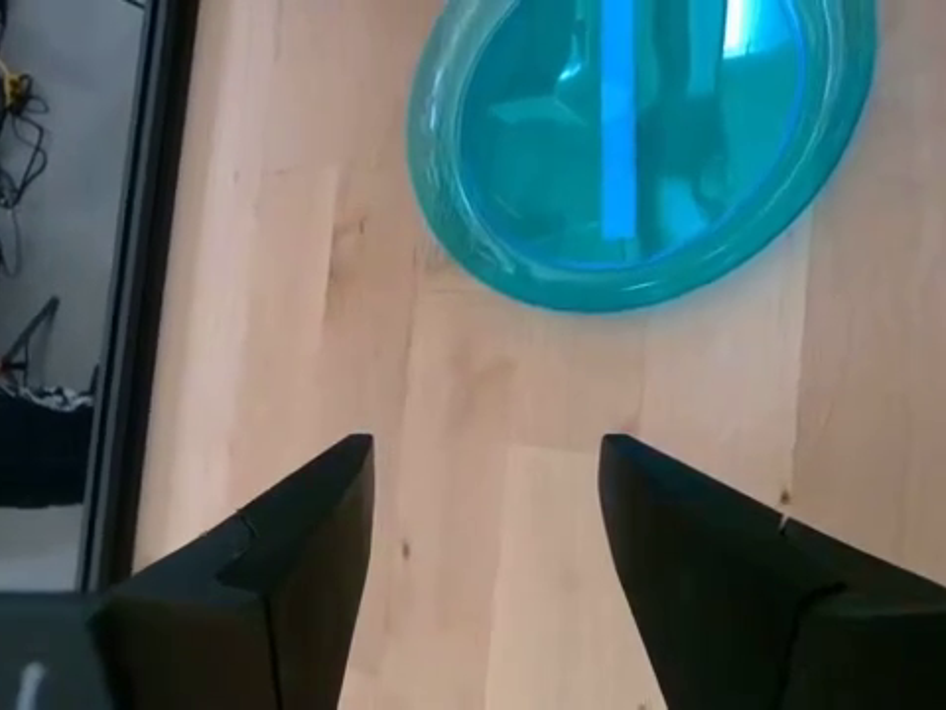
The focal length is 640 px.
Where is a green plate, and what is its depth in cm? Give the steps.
Pixel: (631, 125)
Endpoints: (410, 155), (840, 155)
Span in pixels = 840 − 410 = 430 px
Actual span ≈ 14.8 cm
Depth = focal length × actual span / span in pixels = 640 × 14.8 / 430 = 22.0 cm
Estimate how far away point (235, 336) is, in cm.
31.5
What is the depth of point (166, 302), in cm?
34.3
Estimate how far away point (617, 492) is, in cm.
10.3
